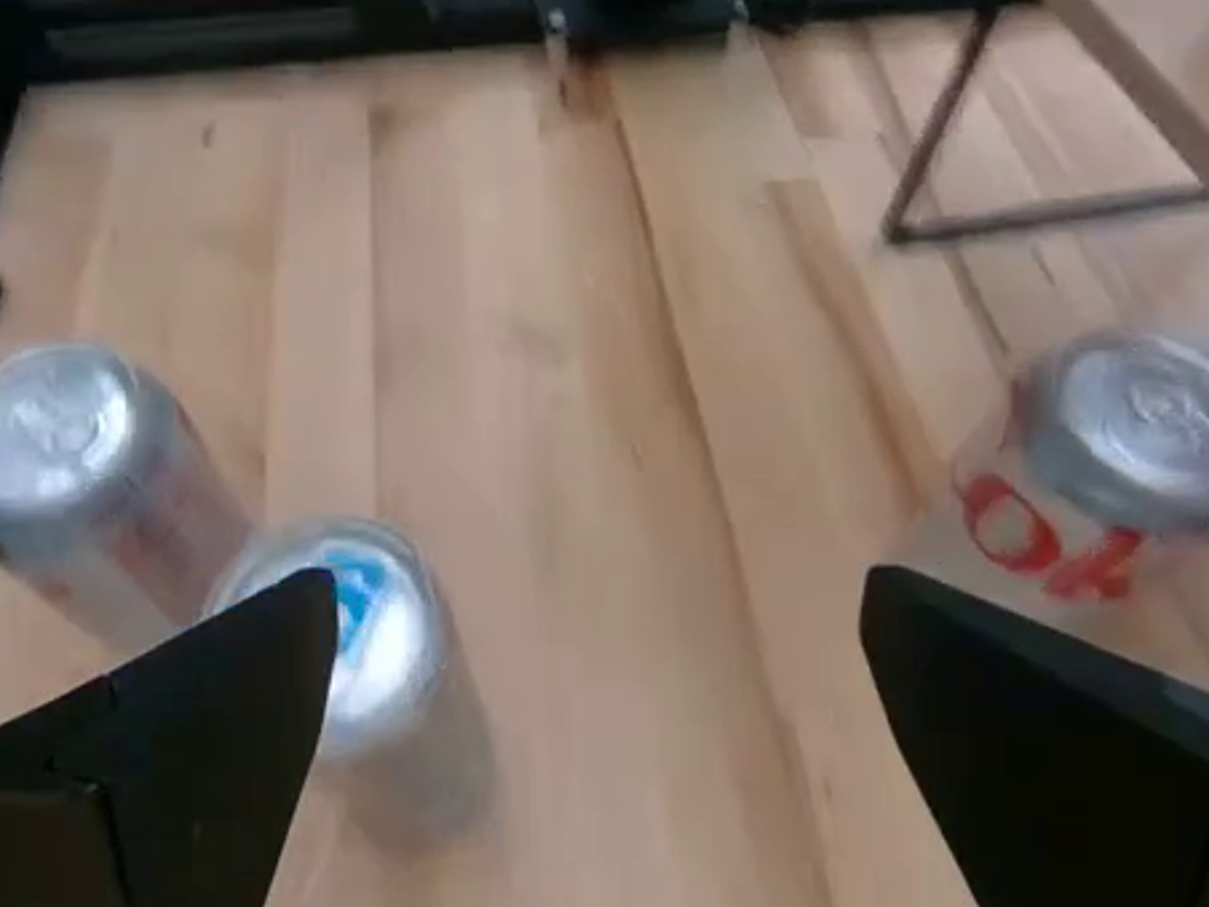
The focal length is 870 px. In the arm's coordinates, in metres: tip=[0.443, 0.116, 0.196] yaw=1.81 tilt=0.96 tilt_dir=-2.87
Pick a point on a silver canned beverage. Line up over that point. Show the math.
Silver canned beverage: pixel (1119, 469)
Spot straight below the gripper: (583, 863)
Error right in the picture ≈ 0.135 m
Error up in the picture ≈ 0.073 m
Picture right, in the arm's axes = (cos(yaw), sin(yaw)) = (cos(1.81), sin(1.81)) = (-0.237, 0.972)
Picture up, in the arm's axes = (-sin(yaw), cos(yaw)) = (-0.972, -0.237)
Move = error right * picture right + error up * picture up = 0.135 * (-0.237, 0.972) + 0.073 * (-0.972, -0.237) = (-0.103, 0.114) m
Target = tip + move = (0.443, 0.116) + (-0.103, 0.114) = (0.340, 0.230) m
Distance to move = sqrt((-0.103)^2 + 0.114^2) = 0.154 m
Lined up before moving (within 0.02 m)? 0.154 >= 0.02, so no
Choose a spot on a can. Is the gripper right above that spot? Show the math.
Can: pixel (86, 488)
Spot straight below the gripper: (583, 863)
Error right in the picture ≈ -0.126 m
Error up in the picture ≈ 0.068 m
Picture right, in the arm's axes = (cos(yaw), sin(yaw)) = (cos(1.81), sin(1.81)) = (-0.237, 0.972)
Picture up, in the arm's axes = (-sin(yaw), cos(yaw)) = (-0.972, -0.237)
Move = error right * picture right + error up * picture up = -0.126 * (-0.237, 0.972) + 0.068 * (-0.972, -0.237) = (-0.036, -0.139) m
Target = tip + move = (0.443, 0.116) + (-0.036, -0.139) = (0.407, -0.023) m
Distance to move = sqrt((-0.036)^2 + (-0.139)^2) = 0.144 m
Lined up (within 0.02 m)? 0.144 >= 0.02, so no
